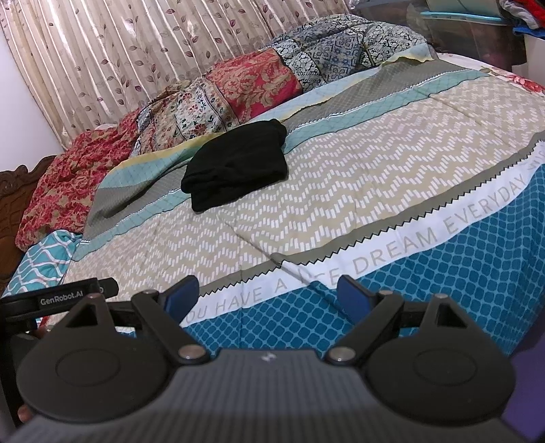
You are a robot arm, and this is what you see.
What's the depth of the surface at (264, 144) in this frame? (Unit: meters)
0.464
Find the distance between the surface at (375, 191) and the camera. (Unit: meters)
0.300
What depth does the camera see the surface at (438, 237) at? (Unit: meters)
0.208
what depth is the surface at (449, 43) at
(Unit: meters)
0.537
Could you work out the distance between the surface at (264, 144) and the surface at (438, 237)? (Unit: meters)
0.348
what is distance of the surface at (363, 199) to the camera
(Unit: meters)
0.297
